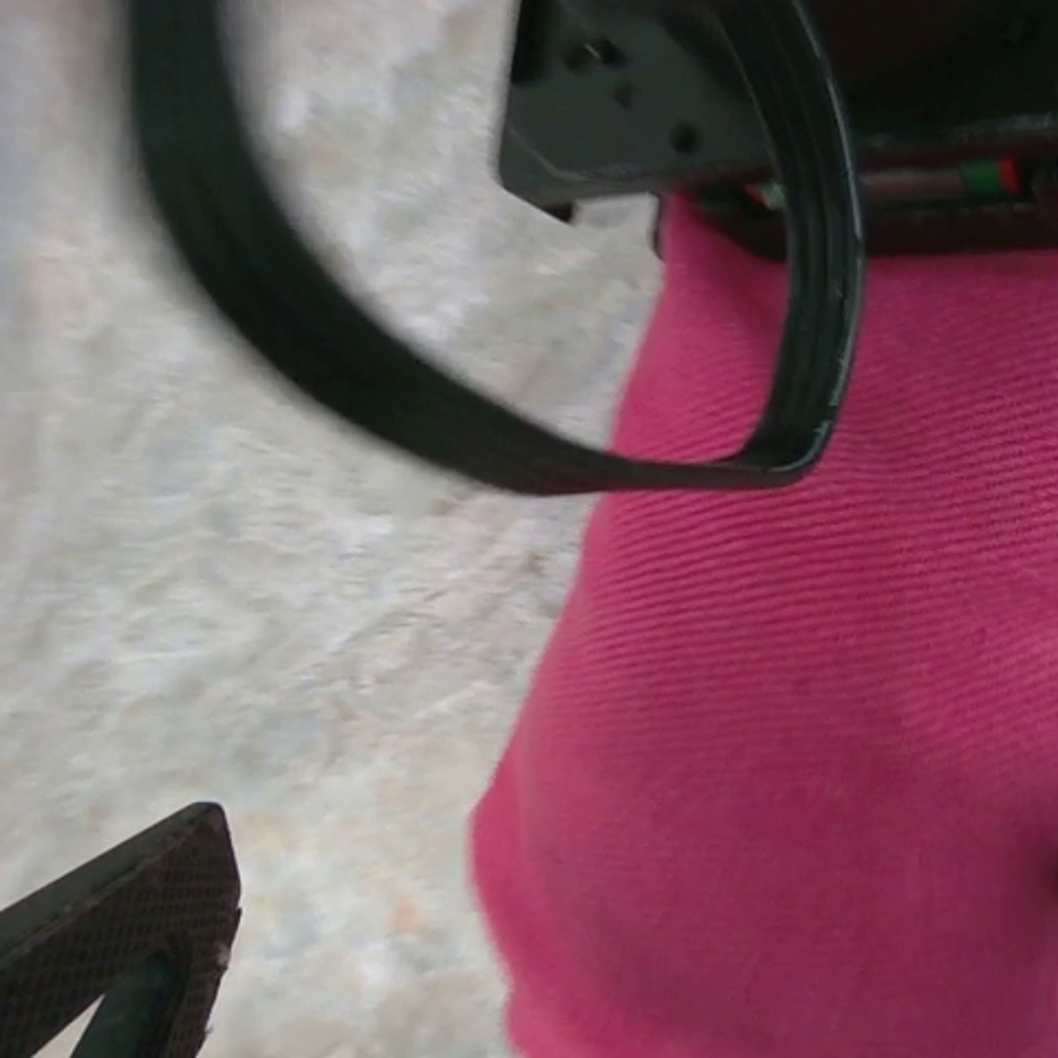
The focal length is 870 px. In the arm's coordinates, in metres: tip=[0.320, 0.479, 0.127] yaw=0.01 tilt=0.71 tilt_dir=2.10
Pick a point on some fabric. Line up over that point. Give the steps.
Fabric: pixel (827, 715)
Where the gripper would land: (695, 827)
Error right in the picture ≈ 0.017 m
Error up in the picture ≈ 0.015 m
Picture right, in the arm's axes = (cos(yaw), sin(yaw)) = (cos(0.01), sin(0.01)) = (1.000, 0.010)
Picture up, in the arm's axes = (-sin(yaw), cos(yaw)) = (-0.010, 1.000)
Move = error right × picture right + error up × picture up = 0.017 × (1.000, 0.010) + 0.015 × (-0.010, 1.000) = (0.017, 0.015) m
Goal = tip + move = (0.320, 0.479) + (0.017, 0.015) = (0.337, 0.494) m
Length of the move = √(0.017² + 0.015²) = 0.023 m
Already lined up (within 0.02 m)? 0.023 ≥ 0.02, so no
